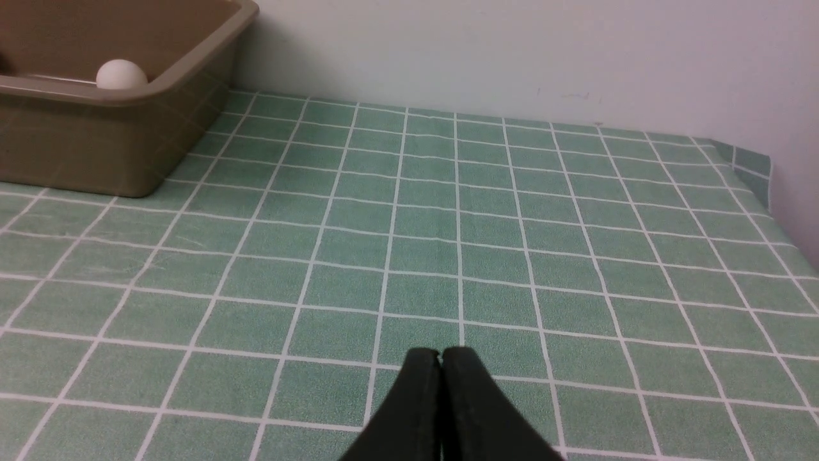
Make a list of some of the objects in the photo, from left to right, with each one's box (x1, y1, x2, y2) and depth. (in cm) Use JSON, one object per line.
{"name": "brown plastic bin", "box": [0, 0, 258, 197], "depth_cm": 35.8}
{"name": "white ball", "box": [96, 60, 148, 90], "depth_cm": 48.6}

